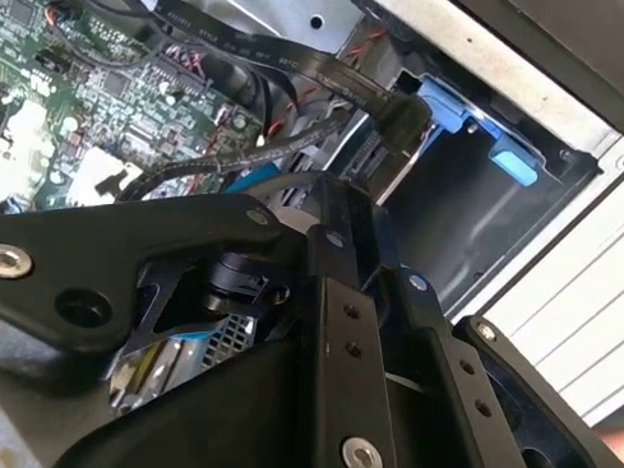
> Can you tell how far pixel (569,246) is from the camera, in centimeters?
34.6
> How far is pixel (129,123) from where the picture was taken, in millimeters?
313
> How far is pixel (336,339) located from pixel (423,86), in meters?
0.100
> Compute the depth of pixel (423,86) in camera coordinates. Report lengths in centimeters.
15.6
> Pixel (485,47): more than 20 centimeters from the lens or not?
nope
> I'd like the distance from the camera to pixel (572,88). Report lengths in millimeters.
138
